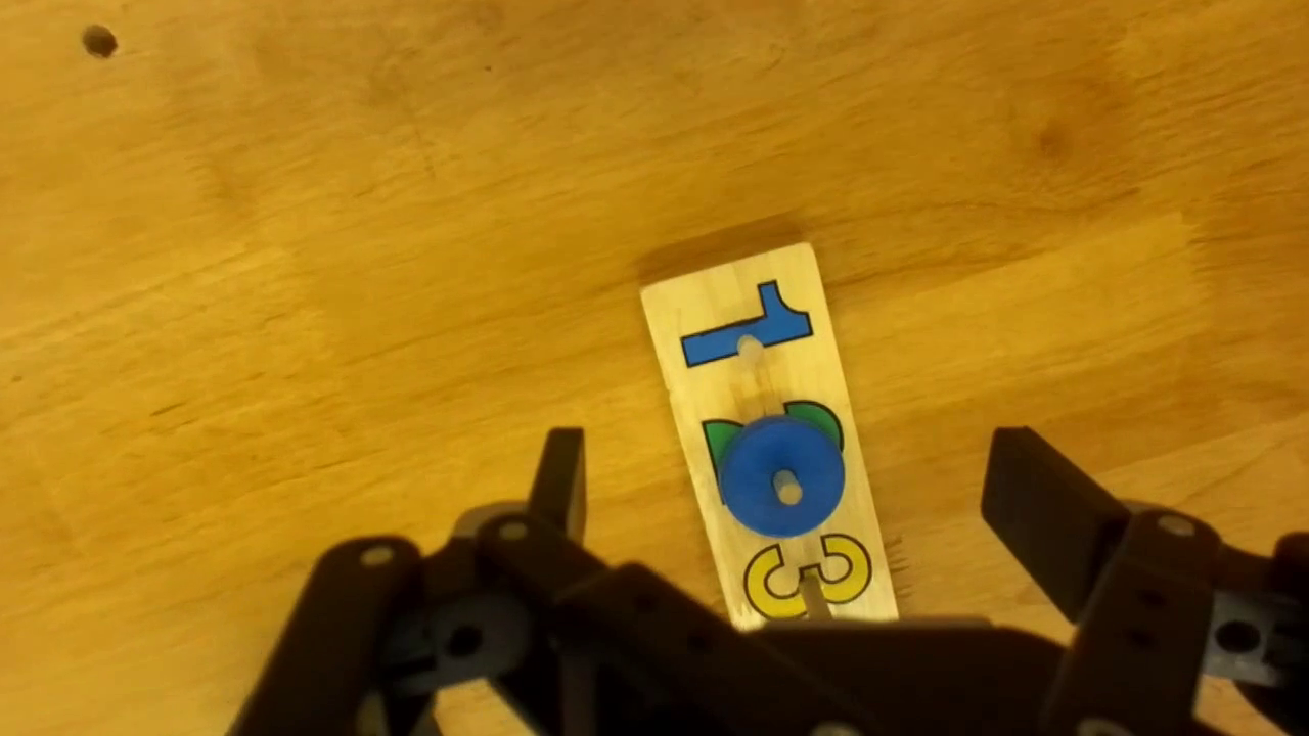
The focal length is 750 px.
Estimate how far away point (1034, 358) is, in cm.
23.5
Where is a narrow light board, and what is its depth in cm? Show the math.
Location: (752, 297)
Edge pixels: (725, 264), (808, 596)
Size in the image = √((808 − 725)² + (596 − 264)²) = 342 px
Actual size ≈ 10.9 cm
Distance = focal length × actual size ÷ size in the image = 750 × 10.9 ÷ 342 = 23.9 cm
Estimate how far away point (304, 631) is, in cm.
9.0
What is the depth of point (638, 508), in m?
0.246
